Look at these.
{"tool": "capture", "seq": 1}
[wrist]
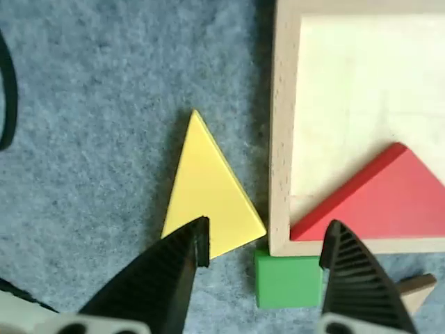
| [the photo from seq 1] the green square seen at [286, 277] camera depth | 16.3 centimeters |
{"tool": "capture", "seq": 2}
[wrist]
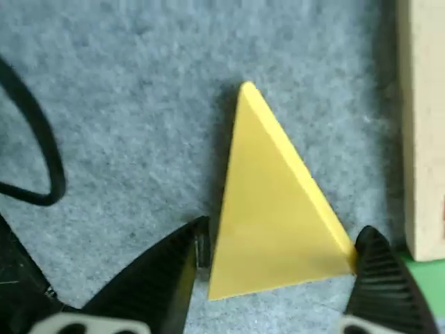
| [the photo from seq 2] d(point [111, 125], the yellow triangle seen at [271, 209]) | 6.1 centimeters |
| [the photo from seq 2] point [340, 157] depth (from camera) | 10.6 centimeters |
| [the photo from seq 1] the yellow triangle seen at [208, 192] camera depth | 14.5 centimeters |
